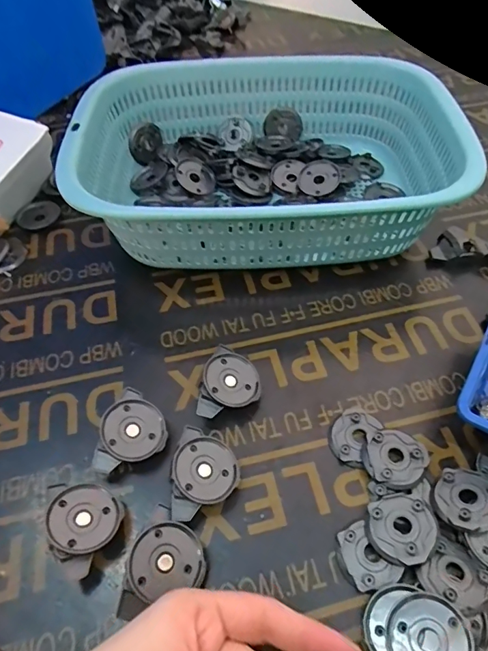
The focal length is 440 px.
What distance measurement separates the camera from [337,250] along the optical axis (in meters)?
0.379

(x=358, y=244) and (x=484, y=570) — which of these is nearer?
(x=484, y=570)

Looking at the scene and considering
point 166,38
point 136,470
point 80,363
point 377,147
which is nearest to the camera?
point 136,470

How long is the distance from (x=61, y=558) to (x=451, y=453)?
25.8cm

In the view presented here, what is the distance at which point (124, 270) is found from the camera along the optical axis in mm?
422

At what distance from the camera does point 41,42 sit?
529mm

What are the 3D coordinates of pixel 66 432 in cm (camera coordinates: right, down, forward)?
(-12.9, 7.8, 32.6)

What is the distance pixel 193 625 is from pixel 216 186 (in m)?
0.392

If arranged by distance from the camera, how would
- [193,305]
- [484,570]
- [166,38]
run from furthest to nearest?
1. [166,38]
2. [193,305]
3. [484,570]

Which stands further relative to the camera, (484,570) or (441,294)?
(441,294)

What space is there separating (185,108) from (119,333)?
10.67 inches

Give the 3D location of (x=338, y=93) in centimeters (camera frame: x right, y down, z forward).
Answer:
(10.2, -24.9, 48.1)

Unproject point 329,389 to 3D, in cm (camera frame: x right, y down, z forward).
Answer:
(6.6, 4.9, 34.0)

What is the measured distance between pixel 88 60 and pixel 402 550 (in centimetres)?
69.1

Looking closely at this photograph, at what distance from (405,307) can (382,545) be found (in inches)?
7.92

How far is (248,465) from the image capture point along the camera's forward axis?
304mm

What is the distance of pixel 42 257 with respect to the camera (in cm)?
43.9

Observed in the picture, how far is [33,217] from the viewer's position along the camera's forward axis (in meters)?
0.471

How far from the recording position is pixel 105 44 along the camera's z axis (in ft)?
2.120

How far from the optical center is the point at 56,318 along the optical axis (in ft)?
1.277

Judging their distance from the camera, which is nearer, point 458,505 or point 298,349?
point 458,505

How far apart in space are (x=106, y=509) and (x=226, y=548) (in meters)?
0.079

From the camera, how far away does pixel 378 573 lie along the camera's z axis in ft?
0.846
